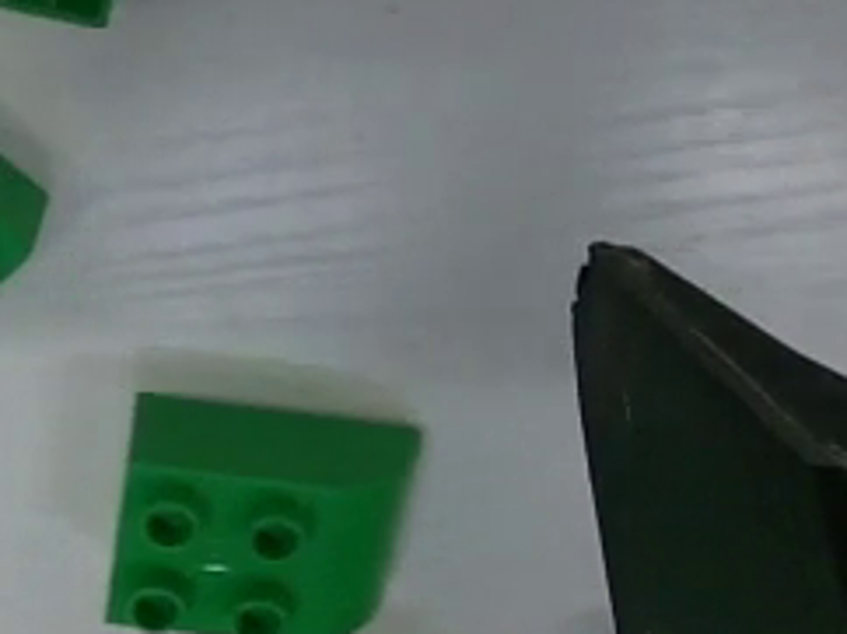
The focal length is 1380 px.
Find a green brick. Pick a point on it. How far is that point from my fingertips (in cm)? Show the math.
Where the fingertips would meet: at (181, 278), depth ≈ 14.9 cm
Green brick: at (257, 534), depth ≈ 21.0 cm
Ahead = object depth - fingertip depth = 21.0 - 14.9 = 6.1 cm
Right of the fingertips ≈ 0.9 cm
Down from the fingertips ≈ 4.6 cm
Straight-line distance = sqrt(ahead^2 + right^2 + down^2) = sqrt(6.1^2 + 0.9^2 + 4.6^2) = 7.7 cm
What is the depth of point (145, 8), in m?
0.198
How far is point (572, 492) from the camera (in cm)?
23.0
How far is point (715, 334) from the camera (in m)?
0.112
